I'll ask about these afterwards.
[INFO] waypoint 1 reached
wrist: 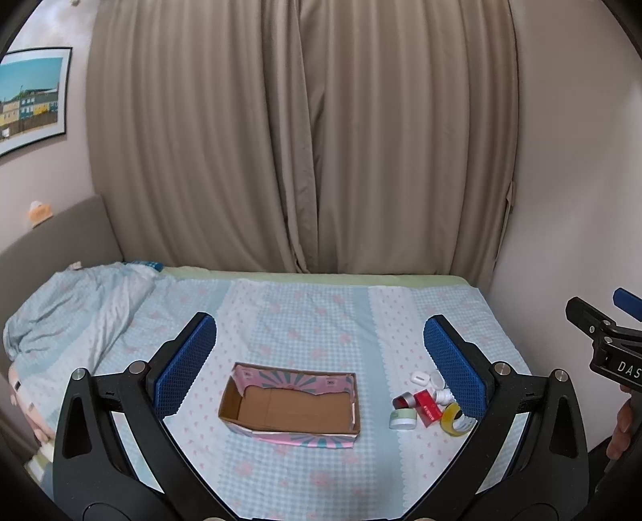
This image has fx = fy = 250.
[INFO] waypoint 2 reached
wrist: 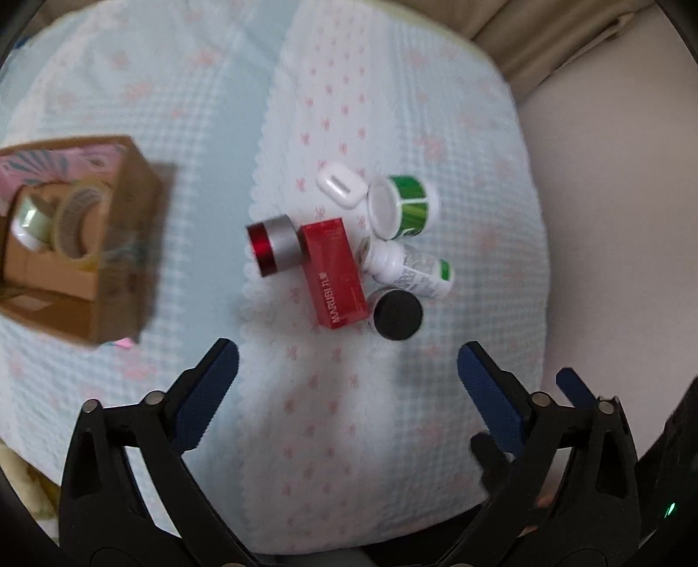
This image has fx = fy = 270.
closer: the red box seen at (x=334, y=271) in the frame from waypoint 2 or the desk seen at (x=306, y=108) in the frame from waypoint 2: The red box.
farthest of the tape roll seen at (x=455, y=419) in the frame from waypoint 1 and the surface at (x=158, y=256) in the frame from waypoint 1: The surface at (x=158, y=256) in the frame from waypoint 1.
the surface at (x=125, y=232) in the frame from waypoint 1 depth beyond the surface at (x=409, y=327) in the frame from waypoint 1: 24.7 centimetres.
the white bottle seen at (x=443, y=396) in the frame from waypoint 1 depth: 49.3 centimetres.
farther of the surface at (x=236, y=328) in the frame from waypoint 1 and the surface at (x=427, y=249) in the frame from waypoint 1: The surface at (x=427, y=249) in the frame from waypoint 1.
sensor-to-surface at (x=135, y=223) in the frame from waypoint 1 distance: 99.9 centimetres.
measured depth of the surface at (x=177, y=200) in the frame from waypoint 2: 19.3 centimetres.
